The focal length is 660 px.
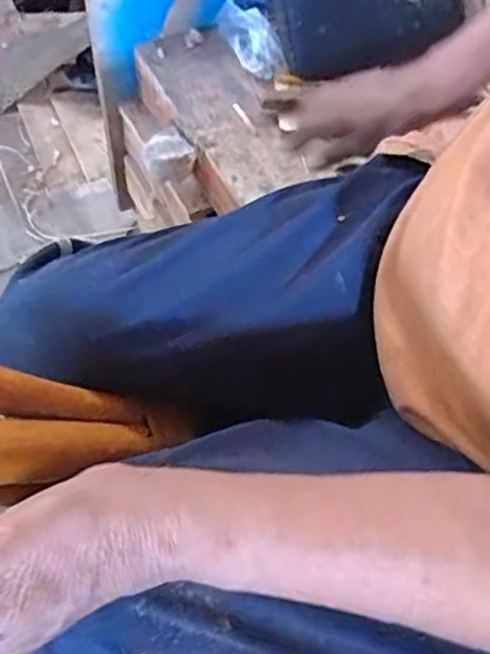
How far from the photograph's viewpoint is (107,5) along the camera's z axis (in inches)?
28.90

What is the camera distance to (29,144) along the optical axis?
45.19 inches

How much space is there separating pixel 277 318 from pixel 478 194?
13.1 cm

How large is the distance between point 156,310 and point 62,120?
929mm

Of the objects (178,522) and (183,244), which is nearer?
(178,522)

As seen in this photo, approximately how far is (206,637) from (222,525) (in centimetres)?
8.5

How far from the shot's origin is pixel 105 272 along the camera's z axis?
378 millimetres

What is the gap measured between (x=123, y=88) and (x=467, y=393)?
0.67m

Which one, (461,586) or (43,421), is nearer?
(461,586)

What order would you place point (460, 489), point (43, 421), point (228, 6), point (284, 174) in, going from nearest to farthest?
point (460, 489)
point (43, 421)
point (284, 174)
point (228, 6)

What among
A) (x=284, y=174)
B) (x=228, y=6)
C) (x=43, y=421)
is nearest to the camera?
(x=43, y=421)

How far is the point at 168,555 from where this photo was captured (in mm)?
238

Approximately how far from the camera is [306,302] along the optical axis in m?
0.39

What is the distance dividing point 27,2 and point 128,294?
1413mm

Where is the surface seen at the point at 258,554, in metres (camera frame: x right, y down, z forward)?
(0.005, 0.085, 0.245)

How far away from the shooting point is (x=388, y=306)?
36.7 centimetres

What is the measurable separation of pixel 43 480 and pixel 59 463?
0.01m

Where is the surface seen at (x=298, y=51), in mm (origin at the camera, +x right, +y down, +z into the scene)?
(61, -306, 744)

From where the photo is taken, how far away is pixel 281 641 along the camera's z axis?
11.85 inches

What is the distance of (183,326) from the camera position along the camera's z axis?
37.7 centimetres

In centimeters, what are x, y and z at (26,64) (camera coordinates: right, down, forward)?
(-39.4, -47.4, 124.2)

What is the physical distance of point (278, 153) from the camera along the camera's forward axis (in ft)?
2.31

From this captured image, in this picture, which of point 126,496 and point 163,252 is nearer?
point 126,496
